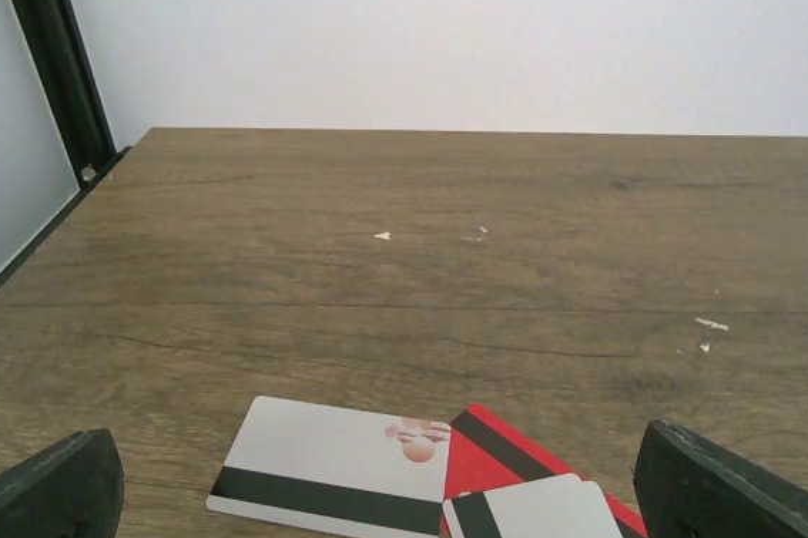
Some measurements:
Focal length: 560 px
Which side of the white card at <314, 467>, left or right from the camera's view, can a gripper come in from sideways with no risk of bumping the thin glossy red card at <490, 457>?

Left.

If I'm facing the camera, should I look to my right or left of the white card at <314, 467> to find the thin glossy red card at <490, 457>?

Left.

